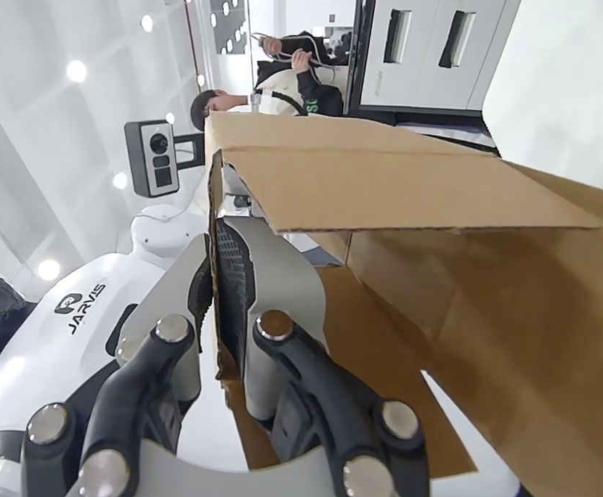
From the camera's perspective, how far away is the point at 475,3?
2.387 ft

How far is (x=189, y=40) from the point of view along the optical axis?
578.9 cm

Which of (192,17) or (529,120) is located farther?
(192,17)

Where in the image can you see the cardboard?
(521, 279)

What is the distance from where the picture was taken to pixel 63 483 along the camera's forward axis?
0.055 meters

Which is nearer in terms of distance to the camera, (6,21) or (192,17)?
(6,21)

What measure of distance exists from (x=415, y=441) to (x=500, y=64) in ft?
2.207

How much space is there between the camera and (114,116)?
13.550 ft

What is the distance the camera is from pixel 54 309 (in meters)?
0.358

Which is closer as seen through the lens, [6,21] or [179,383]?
[179,383]

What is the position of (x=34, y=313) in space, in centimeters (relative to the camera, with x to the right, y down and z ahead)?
(-32.0, 7.9, 36.8)

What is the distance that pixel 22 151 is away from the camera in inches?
106.32

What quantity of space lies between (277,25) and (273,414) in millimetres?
6890

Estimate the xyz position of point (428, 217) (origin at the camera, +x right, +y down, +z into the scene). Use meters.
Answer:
(0.033, -0.008, 0.100)

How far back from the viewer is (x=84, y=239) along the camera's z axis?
11.826ft

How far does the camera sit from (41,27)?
2.960 m

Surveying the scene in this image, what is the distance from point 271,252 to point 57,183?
4.133m

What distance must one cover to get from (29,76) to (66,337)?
152.47 inches
